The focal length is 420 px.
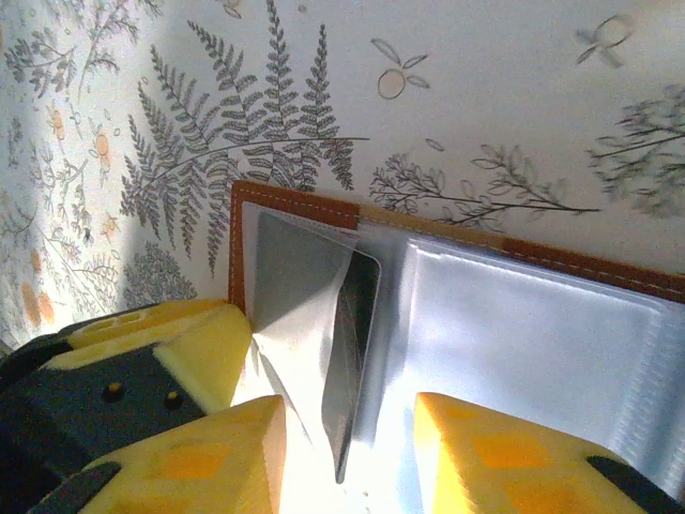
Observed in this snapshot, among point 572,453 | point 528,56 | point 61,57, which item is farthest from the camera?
point 61,57

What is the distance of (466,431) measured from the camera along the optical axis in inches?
2.84

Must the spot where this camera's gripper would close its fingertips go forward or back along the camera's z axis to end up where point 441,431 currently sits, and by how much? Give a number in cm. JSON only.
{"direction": "back", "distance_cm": 2.1}

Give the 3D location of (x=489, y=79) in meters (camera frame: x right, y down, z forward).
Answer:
(0.034, -0.042, 0.099)

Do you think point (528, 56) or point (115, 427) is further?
point (115, 427)

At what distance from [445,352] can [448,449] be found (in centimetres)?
5.0

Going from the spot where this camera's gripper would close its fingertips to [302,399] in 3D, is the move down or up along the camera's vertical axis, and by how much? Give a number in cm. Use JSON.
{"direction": "down", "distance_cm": 1.8}

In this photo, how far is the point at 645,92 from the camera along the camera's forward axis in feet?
0.27

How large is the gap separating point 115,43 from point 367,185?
0.16 meters

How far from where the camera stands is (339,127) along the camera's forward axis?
0.420ft

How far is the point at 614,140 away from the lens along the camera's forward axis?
8.7cm

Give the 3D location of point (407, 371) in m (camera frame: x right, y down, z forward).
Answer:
(0.018, 0.034, 0.124)

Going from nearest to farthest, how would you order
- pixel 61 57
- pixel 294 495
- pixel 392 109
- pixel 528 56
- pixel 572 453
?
pixel 572 453
pixel 528 56
pixel 392 109
pixel 294 495
pixel 61 57

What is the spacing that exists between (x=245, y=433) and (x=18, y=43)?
1.045ft

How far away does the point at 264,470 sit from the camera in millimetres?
73

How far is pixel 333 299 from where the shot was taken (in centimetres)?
13.8

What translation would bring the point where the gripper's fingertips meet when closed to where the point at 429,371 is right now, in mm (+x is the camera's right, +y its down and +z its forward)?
(23, -3, 26)

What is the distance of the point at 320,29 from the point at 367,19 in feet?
0.06

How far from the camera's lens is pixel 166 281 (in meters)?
0.21

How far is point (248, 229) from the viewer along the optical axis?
0.16 metres

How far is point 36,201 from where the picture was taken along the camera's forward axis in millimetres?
302

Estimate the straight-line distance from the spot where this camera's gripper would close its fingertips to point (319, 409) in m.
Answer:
0.06

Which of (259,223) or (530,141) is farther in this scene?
(259,223)

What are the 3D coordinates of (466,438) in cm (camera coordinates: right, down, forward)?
(2.0, 3.1, 7.0)

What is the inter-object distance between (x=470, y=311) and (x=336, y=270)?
0.04 metres
